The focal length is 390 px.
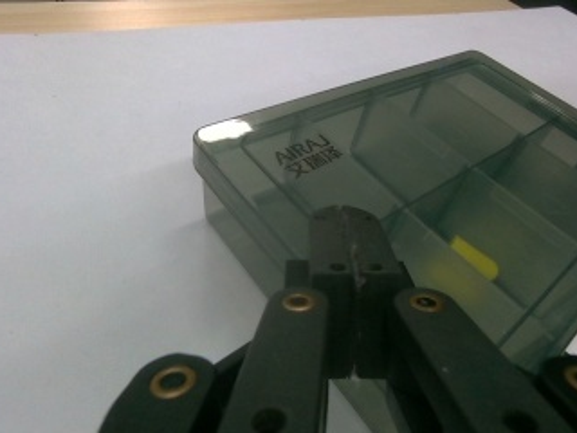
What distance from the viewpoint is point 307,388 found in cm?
5.1

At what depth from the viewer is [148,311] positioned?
0.484 feet

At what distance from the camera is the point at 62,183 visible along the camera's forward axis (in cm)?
18.1

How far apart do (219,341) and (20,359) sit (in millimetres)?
64

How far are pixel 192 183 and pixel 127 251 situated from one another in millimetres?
47

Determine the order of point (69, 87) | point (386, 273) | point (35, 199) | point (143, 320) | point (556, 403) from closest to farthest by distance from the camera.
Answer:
point (556, 403) < point (386, 273) < point (143, 320) < point (35, 199) < point (69, 87)

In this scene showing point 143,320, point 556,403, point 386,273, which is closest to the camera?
point 556,403

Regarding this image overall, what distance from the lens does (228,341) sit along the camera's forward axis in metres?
0.144

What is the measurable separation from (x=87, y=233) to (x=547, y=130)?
0.229 meters

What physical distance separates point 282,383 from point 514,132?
19.5 cm

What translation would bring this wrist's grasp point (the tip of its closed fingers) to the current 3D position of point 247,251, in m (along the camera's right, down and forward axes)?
(-0.030, 0.007, 0.045)

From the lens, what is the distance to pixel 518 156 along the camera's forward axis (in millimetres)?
191

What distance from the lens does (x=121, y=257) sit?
0.528ft

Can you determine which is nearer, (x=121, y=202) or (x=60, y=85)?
(x=121, y=202)

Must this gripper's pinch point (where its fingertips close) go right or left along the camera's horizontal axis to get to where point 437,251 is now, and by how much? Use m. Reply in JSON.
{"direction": "right", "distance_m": 0.035}

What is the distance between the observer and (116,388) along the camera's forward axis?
0.129m

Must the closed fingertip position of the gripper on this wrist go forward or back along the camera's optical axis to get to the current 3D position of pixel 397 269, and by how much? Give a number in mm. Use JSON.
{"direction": "back", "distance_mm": 33}

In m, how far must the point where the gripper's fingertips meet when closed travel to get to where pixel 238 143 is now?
0.060

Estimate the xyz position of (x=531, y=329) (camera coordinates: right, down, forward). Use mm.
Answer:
(72, 34, 114)

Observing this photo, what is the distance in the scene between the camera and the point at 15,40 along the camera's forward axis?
0.816 feet

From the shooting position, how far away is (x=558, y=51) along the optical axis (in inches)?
15.46

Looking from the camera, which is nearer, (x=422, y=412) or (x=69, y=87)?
(x=422, y=412)

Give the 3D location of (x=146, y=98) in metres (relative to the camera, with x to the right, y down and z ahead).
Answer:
(-0.083, -0.069, 0.232)

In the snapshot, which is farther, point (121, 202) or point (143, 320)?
point (121, 202)

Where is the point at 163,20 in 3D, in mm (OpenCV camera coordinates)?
(-109, -171, 345)

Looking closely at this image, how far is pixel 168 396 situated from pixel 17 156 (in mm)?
183

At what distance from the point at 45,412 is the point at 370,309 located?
0.109 metres
